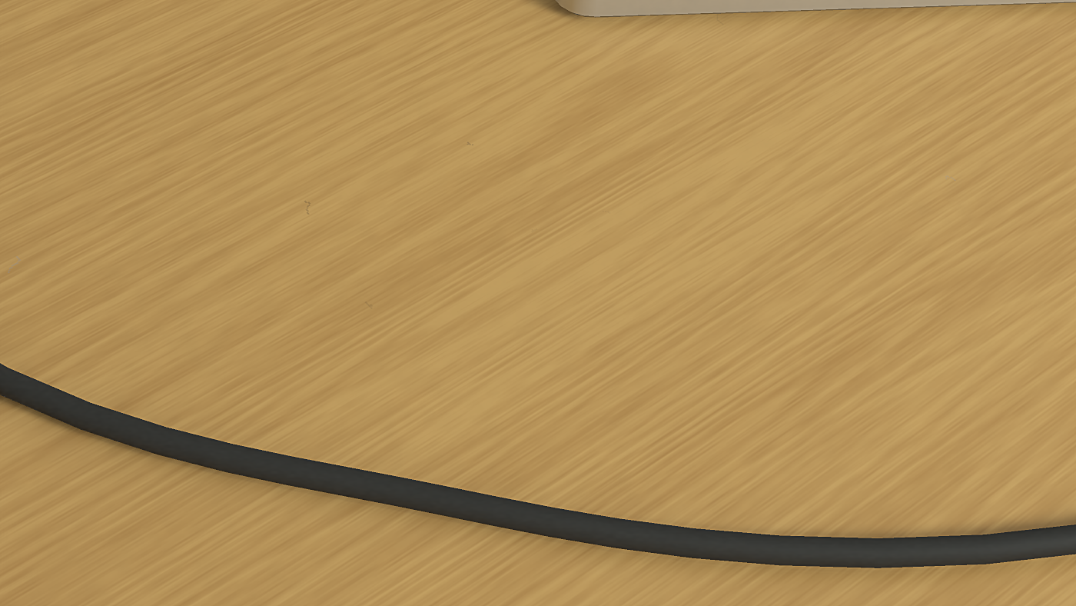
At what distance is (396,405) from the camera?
1.087 feet

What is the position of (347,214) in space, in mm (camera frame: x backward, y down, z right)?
(-361, -17, -36)

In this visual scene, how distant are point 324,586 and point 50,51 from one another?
0.140 metres

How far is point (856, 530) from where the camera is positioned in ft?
1.044

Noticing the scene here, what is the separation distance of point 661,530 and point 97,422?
0.095m

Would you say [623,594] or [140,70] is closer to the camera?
[623,594]

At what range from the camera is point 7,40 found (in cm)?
38.8

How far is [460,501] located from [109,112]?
11.7 cm

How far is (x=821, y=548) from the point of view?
0.310 metres

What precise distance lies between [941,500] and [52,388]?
0.150 metres

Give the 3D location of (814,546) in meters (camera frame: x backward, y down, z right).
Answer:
(-0.310, 0.039, 0.044)

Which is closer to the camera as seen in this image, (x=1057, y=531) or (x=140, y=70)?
(x=1057, y=531)

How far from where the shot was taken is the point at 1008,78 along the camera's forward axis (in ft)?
1.288

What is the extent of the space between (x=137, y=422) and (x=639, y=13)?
0.141 meters

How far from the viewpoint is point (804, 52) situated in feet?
1.297

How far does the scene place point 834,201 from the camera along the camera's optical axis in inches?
14.48

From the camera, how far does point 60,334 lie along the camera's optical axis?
1.112ft

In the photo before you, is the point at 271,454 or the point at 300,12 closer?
the point at 271,454

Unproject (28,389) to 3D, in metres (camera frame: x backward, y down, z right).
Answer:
(-0.325, 0.015, -0.086)

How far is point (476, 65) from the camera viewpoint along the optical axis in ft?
1.276

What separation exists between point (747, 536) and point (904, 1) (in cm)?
14.2
